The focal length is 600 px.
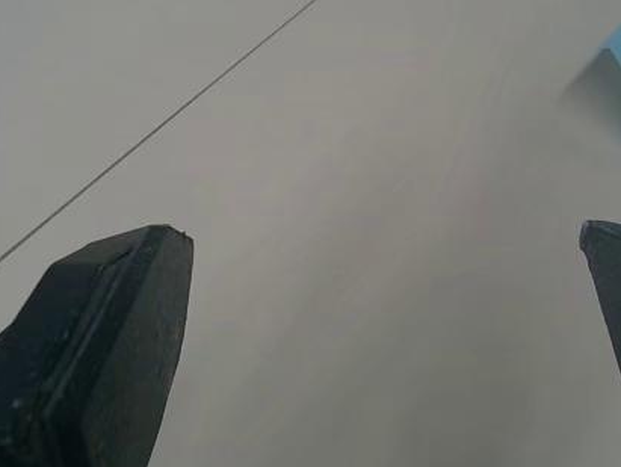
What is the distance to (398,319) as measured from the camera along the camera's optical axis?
0.557 feet

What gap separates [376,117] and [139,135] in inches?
3.51

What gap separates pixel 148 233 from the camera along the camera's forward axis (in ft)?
0.283

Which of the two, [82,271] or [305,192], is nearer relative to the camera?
[82,271]

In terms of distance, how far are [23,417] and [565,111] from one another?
8.26 inches

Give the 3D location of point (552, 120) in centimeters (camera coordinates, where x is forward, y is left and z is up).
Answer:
(21.4, -8.9, 4.2)

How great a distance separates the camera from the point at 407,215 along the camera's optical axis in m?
0.193

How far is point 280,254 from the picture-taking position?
0.190 m

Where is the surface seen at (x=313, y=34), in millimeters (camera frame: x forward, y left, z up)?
(248, -1, 85)

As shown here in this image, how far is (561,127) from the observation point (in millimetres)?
212

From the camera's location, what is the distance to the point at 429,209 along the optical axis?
0.194 metres

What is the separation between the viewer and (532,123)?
0.701ft

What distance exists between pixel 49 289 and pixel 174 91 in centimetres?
17.6

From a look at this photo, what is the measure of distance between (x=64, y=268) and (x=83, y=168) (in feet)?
0.508

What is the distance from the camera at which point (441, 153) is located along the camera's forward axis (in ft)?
0.681

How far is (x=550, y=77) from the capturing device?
8.86 inches

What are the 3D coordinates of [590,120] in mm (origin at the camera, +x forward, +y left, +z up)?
(212, -103, 42)

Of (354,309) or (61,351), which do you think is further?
(354,309)

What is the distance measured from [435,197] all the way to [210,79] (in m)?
0.103

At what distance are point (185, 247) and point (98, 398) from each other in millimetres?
40
